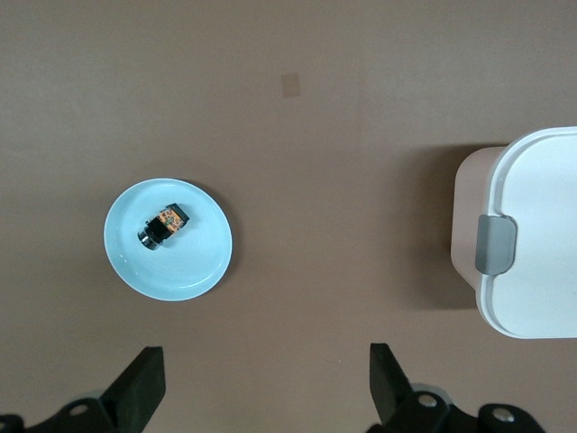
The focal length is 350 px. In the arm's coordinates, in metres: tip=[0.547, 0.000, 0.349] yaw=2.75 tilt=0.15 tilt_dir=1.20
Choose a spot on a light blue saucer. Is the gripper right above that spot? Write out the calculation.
Light blue saucer: at (189, 263)
Where the gripper would land: (283, 204)
Error right in the image ~ -0.144 m
Error up in the image ~ -0.088 m
Image right, in the arm's axes = (cos(yaw), sin(yaw)) = (cos(2.75), sin(2.75)) = (-0.924, 0.382)
Image up, in the arm's axes = (-sin(yaw), cos(yaw)) = (-0.382, -0.924)
Move = error right * image right + error up * image up = -0.144 * (-0.924, 0.382) + (-0.088) * (-0.382, -0.924) = (0.167, 0.026) m
Target = tip + move = (0.547, 0.000) + (0.167, 0.026) = (0.714, 0.026) m
Distance to move = sqrt(0.167**2 + 0.026**2) = 0.169 m
Lined up (within 0.02 m)? 0.169 >= 0.02, so no
